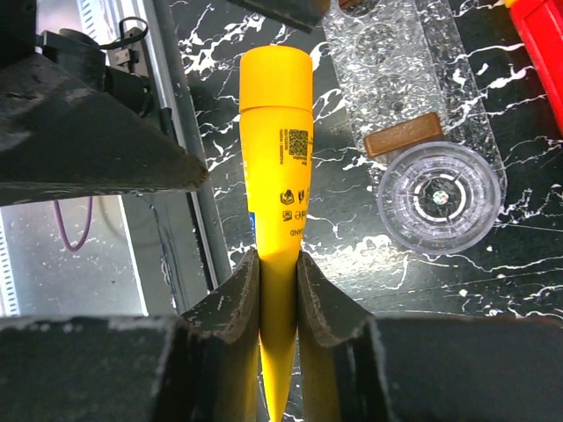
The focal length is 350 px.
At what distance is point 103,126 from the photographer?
0.415 ft

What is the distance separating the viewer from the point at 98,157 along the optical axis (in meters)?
0.119

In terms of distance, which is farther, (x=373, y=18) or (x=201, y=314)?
(x=373, y=18)

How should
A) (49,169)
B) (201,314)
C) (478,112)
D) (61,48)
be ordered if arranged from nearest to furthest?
(201,314), (49,169), (478,112), (61,48)

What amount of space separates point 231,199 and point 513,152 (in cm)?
30.7

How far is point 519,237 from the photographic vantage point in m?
0.309

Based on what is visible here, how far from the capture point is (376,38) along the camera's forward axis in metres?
0.288

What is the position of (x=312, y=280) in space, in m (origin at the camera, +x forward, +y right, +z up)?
(0.106, 0.008, -0.020)

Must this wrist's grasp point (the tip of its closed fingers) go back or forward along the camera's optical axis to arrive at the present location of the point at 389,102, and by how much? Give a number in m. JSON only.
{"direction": "forward", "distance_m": 0.136}

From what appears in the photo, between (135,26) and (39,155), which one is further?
(135,26)

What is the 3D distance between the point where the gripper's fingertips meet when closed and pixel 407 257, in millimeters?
240

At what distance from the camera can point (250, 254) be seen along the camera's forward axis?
0.136m

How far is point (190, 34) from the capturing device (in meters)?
0.458

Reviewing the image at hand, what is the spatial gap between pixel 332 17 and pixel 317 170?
6.02 inches

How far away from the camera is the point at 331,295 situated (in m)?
0.094

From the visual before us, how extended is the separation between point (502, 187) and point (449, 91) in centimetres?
10.3

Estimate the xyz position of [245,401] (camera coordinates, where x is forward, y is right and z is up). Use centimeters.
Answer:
(7.9, -0.9, -4.3)

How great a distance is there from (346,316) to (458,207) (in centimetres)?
29.0

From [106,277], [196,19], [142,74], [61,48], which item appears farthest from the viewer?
[106,277]

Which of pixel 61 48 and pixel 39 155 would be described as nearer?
pixel 39 155

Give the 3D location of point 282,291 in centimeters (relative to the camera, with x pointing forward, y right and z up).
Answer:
(12.6, -0.1, -2.8)

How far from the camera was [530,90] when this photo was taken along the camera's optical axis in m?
0.301

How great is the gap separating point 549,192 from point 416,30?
18.2 cm

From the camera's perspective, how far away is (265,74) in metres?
0.122

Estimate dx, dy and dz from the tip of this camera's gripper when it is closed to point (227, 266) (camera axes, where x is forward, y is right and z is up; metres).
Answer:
(0.302, -0.074, -0.049)

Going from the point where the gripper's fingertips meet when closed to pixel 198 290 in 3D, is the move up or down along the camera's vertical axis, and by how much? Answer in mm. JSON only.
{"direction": "down", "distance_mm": 84}

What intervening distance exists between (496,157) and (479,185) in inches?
2.49
